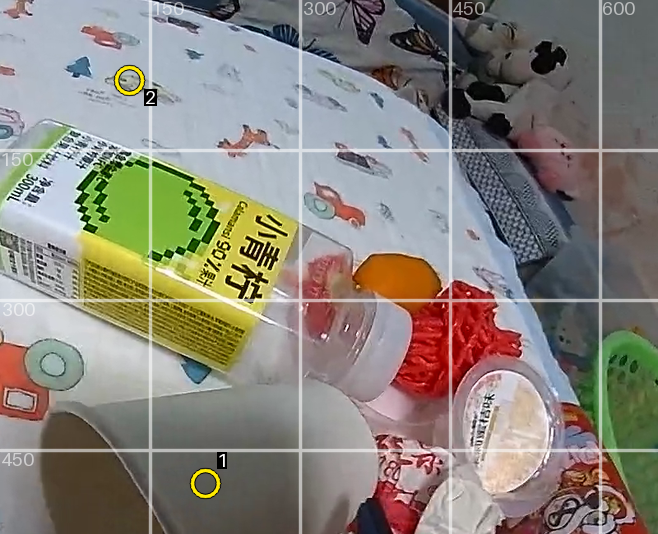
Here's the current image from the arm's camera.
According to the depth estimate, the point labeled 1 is 3.4 inches from the camera.
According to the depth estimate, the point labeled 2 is 11.9 inches from the camera.
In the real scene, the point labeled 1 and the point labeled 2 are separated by 11.6 inches, point to point.
